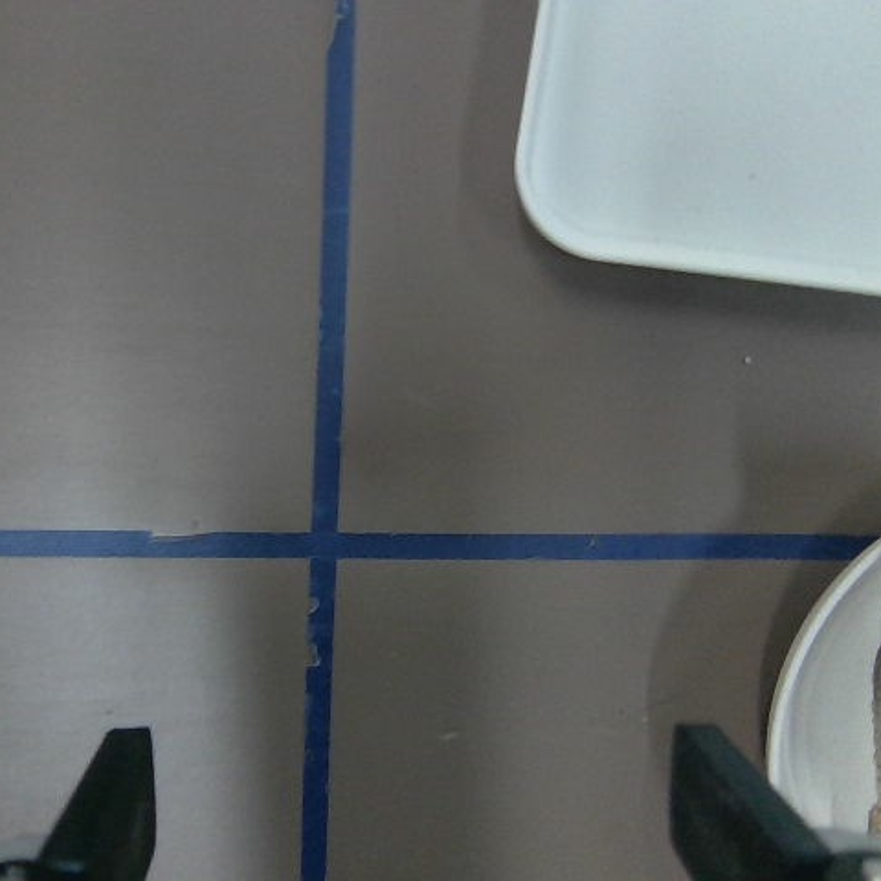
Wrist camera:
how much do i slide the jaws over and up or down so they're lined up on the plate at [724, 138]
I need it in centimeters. 12.3 to the right; 14.9 up
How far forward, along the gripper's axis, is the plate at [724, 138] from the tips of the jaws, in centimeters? 16.1
